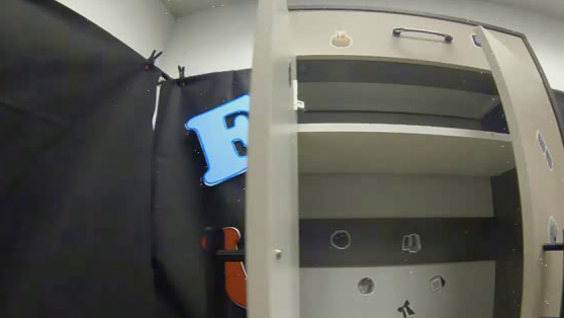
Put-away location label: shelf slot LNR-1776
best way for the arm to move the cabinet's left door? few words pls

grip its handle, swing gently along hinge arc

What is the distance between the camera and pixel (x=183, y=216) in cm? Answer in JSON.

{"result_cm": 108.3}

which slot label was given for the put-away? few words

shelf slot LNR-1776

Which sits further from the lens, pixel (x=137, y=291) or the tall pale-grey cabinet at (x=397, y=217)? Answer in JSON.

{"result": "pixel (x=137, y=291)"}

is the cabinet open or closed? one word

Open

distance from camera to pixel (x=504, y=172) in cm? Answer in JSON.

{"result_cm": 62.1}

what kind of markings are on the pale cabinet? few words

small scattered picture stickers

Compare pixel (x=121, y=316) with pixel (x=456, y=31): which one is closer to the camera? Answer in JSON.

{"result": "pixel (x=456, y=31)"}

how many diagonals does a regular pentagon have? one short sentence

A regular pentagon has five diagonals.

